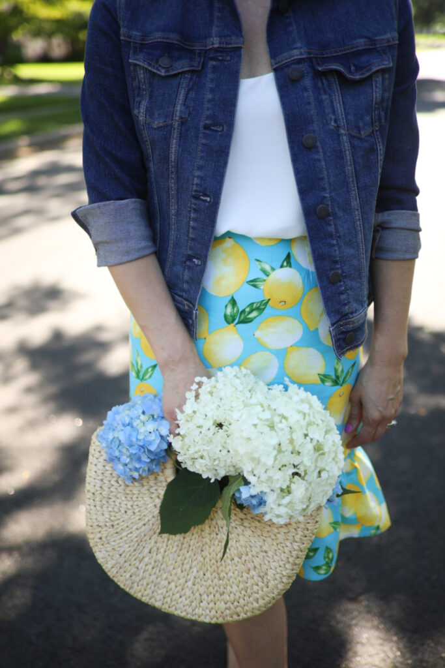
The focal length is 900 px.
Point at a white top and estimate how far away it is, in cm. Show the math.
Location: (260, 168)
Edges: (257, 77), (262, 237)
Apparent size = sqrt((262 - 257)**2 + (237 - 77)**2) = 160 px
True size ~ 23.6 cm
Distance from the camera = focal length * true size / apparent size = 900 * 23.6 / 160 = 132.8 cm
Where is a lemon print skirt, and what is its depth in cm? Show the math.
Location: (277, 349)
Edges: (218, 237), (362, 533)
Apparent size = sqrt((362 - 218)**2 + (533 - 237)**2) = 329 px
True size ~ 52.0 cm
Distance from the camera = focal length * true size / apparent size = 900 * 52.0 / 329 = 142.2 cm
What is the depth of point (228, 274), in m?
1.375
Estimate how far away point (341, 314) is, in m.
1.405
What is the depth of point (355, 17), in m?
1.315
